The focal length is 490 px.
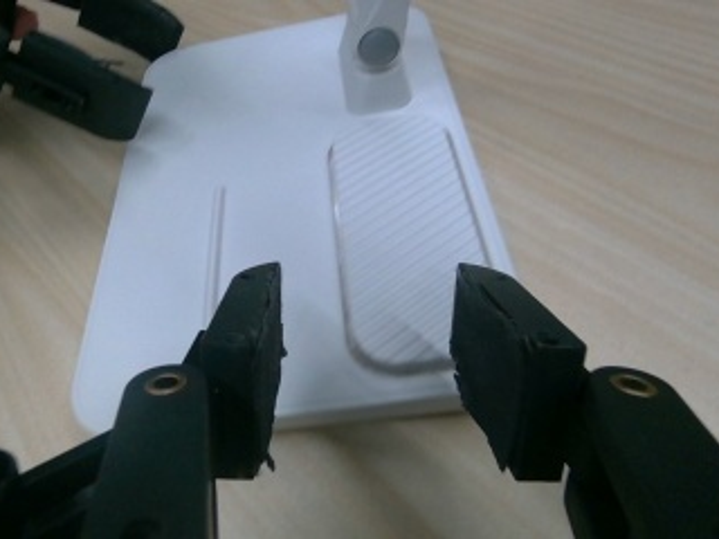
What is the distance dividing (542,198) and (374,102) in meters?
0.07

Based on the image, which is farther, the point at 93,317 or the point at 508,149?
the point at 508,149

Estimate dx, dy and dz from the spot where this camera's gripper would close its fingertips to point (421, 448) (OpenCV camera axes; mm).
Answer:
(15, 39, 13)

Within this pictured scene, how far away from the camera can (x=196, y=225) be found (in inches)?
6.39

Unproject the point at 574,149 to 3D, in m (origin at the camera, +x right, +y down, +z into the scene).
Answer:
(0.076, -0.043, 0.179)

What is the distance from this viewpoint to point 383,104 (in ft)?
0.60

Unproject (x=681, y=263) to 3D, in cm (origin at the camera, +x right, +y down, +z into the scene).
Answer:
(9.5, -0.2, 15.0)

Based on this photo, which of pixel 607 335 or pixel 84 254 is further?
pixel 84 254

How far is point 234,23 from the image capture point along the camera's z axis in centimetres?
24.3

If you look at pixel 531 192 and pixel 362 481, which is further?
pixel 531 192

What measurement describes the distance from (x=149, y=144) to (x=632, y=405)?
0.592 feet

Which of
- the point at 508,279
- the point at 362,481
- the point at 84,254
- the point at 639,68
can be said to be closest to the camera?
the point at 508,279

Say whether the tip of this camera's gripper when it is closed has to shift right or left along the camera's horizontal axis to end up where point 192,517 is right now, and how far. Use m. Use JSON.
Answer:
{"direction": "left", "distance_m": 0.016}

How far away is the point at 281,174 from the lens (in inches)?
6.71

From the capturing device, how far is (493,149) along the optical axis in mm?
182

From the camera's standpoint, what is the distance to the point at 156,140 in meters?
0.19

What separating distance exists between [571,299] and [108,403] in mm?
134

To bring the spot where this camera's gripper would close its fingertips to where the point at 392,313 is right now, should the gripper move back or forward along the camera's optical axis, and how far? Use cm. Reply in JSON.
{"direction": "forward", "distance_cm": 2.4}

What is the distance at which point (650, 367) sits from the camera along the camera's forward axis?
0.13 meters

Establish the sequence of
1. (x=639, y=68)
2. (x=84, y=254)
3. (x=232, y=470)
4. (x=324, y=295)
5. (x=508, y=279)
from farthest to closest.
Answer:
1. (x=639, y=68)
2. (x=84, y=254)
3. (x=324, y=295)
4. (x=508, y=279)
5. (x=232, y=470)

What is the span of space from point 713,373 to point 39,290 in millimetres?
203

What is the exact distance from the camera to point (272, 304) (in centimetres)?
8.3

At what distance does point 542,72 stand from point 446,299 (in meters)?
0.12

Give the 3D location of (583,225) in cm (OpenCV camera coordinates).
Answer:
(7.1, -1.4, 16.0)

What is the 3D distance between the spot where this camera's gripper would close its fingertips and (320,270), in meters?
0.04

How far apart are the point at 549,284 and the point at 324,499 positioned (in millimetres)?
88

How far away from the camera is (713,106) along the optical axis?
0.18 metres
